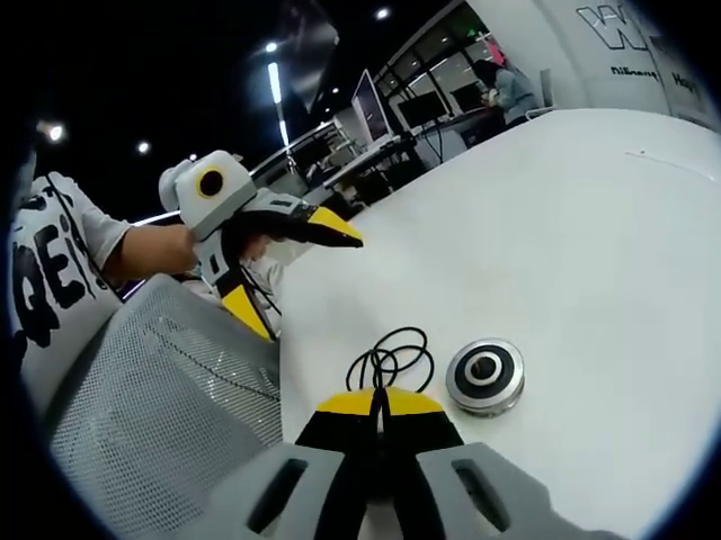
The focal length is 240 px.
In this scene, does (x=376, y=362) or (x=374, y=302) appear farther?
(x=374, y=302)

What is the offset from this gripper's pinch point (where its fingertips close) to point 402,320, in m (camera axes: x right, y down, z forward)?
(0.022, -0.025, 0.069)

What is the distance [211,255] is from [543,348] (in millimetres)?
255

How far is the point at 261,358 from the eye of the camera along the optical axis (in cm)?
25.2

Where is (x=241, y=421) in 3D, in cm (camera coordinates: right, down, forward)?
(-11.5, 13.0, 15.9)

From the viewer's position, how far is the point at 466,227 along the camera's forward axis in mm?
254

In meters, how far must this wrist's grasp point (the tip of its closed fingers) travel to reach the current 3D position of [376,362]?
0.040

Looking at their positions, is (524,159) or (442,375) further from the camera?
(524,159)

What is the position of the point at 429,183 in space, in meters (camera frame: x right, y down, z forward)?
(0.126, -0.196, 0.473)

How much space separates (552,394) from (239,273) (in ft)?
0.707

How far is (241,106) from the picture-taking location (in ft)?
8.059

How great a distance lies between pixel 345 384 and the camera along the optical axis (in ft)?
0.552

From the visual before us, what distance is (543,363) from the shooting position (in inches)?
3.86

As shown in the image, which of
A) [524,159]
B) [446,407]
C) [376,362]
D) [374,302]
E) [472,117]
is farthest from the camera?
[472,117]

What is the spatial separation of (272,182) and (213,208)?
490.8 centimetres

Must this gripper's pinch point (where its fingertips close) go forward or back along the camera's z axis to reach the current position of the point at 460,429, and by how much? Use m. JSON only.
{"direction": "back", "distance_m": 0.027}

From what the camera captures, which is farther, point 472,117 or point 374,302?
point 472,117

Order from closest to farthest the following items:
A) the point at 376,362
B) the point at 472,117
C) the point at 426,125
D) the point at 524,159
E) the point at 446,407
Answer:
the point at 446,407 → the point at 376,362 → the point at 524,159 → the point at 472,117 → the point at 426,125

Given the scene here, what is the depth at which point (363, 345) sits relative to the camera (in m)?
0.194

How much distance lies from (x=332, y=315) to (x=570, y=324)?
22.4cm

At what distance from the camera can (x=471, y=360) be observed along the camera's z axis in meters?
0.110

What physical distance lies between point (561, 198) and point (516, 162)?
190 mm

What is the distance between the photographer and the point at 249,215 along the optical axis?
204 mm

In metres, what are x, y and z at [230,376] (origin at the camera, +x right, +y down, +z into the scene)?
(-0.142, 0.102, 0.194)

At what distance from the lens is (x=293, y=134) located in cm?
409.2

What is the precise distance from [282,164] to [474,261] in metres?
5.024

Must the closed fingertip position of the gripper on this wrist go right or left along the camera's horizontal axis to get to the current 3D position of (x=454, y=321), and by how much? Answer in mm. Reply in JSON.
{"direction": "right", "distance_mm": 56}
